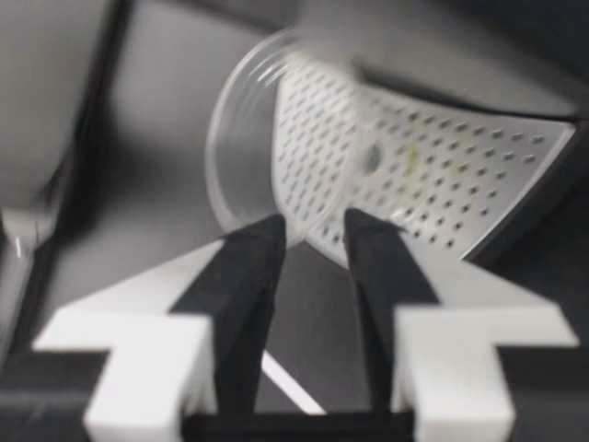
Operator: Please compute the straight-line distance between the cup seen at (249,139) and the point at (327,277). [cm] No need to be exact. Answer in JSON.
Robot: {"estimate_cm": 13}
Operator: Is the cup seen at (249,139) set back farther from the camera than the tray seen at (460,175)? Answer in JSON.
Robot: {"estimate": true}
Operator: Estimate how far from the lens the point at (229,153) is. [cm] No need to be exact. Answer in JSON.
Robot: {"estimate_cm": 44}
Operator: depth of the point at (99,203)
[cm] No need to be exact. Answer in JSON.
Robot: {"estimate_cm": 59}
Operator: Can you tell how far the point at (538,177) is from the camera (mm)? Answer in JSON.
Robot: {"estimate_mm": 236}
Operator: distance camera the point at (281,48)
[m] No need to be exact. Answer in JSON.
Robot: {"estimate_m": 0.41}
